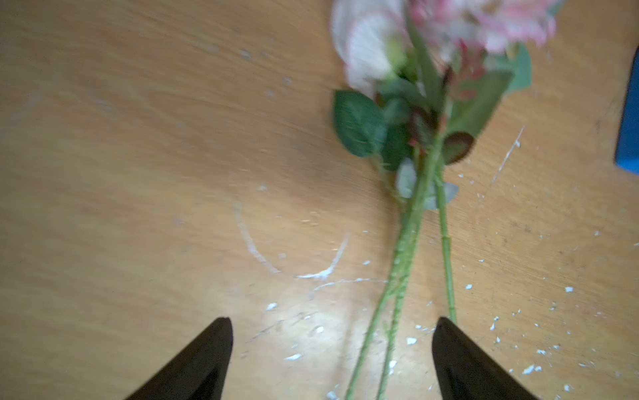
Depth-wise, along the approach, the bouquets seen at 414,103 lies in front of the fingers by 11 cm.
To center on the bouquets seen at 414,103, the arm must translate right.
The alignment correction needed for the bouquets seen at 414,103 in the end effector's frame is 6 cm to the right and 7 cm up.
